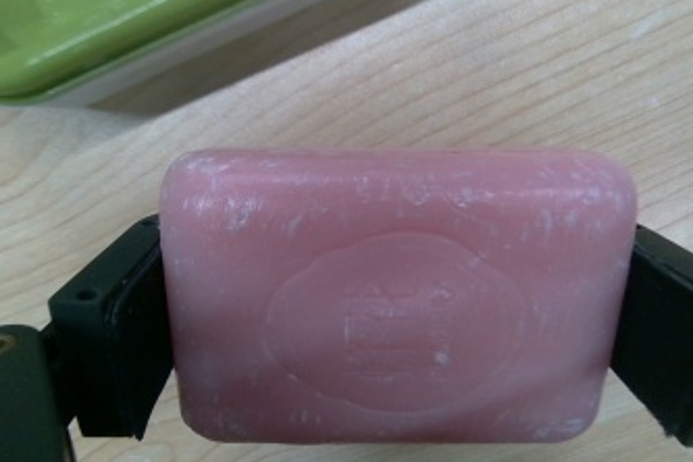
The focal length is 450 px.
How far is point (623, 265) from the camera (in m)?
0.073
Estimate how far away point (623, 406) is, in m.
0.137
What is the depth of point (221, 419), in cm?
8.0
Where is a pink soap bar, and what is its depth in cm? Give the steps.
Location: (398, 279)
Edge pixels: (169, 296), (621, 296)
Size in pixels = 621 - 169 = 452 px
Physical size ~ 7.6 cm
Depth = focal length * physical size / size in pixels = 450 * 7.6 / 452 = 7.6 cm
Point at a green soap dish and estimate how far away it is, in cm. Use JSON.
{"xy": [82, 48], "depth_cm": 8.6}
